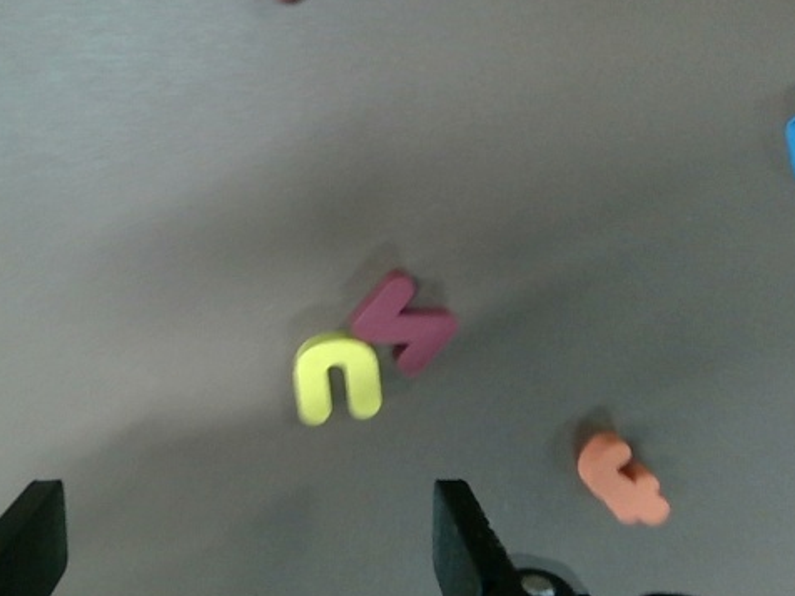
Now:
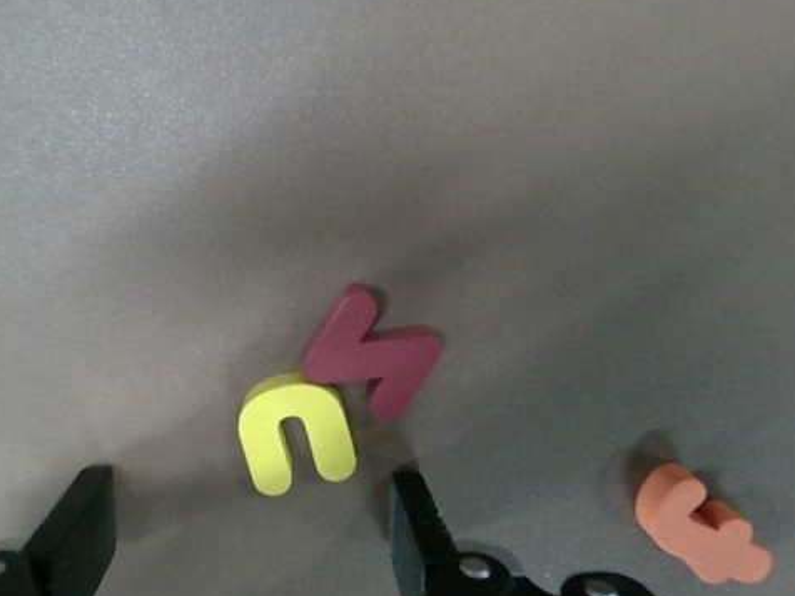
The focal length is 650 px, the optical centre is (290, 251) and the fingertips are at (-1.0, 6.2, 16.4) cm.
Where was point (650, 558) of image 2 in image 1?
[583, 501]
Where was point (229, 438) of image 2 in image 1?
[282, 378]
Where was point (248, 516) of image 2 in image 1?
[283, 443]
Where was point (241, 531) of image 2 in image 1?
[279, 452]
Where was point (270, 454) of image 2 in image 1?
[316, 392]
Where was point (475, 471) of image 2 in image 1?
[463, 423]
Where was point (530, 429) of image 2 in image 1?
[509, 396]
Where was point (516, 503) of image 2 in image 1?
[491, 452]
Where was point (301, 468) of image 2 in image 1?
[337, 405]
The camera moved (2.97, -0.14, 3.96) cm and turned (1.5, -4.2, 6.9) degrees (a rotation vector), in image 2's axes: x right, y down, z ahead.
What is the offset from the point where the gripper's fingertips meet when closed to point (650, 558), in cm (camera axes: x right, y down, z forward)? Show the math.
Same point in image 1: (583, 501)
Lens distortion: small
Without the rotation = (583, 501) rotated by (-1.5, 4.2, -6.9) degrees = (677, 489)
Disparity in y = 489 - 558 = -69 px
Pixels from centre = 489 - 251 = 238 px
Depth = (focal length * move down - pixels from centre * move ahead) / disparity = (650 * (-0.14) - 238 * 3.96) / (-69) = (-91 - 942.48) / (-69) = -1033.48 / (-69) = 15.0 cm
Right of the camera: about 8.5 cm
Down from the camera: about 7.1 cm
Offset = (right, down, depth) - fingertips = (8.5, 7.1, 15.0) - (-1.0, 6.2, 16.4) = (9.5, 0.9, -1.4) cm
If I closed now, would that point be between the fingertips? no
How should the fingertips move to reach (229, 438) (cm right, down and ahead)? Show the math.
Same point in image 1: (282, 378)
Lens distortion: small
Without the rotation = (282, 378) rotated by (-1.5, 4.2, -6.9) degrees = (346, 393)
Disparity in x = 346 - 229 = 117 px
Pixels from centre = 346 - 290 = 56 px
Depth = (focal length * move right - pixels from centre * move ahead) / disparity = (650 * 2.97 - 56 * 3.96) / 117 = (1930.5 - 221.76) / 117 = 1708.74 / 117 = 14.6 cm
Right of the camera = (x - centre x) * depth / focal length = (229 - 290) * 14.6 / 650 = -1.4 cm
Down from the camera = (y - centre y) * depth / focal length = (438 - 251) * 14.6 / 650 = 4.2 cm
Offset = (right, down, depth) - fingertips = (-1.4, 4.2, 14.6) - (-1.0, 6.2, 16.4) = (-0.4, -2.0, -1.8) cm
If I closed now, would that point be between the fingertips? no
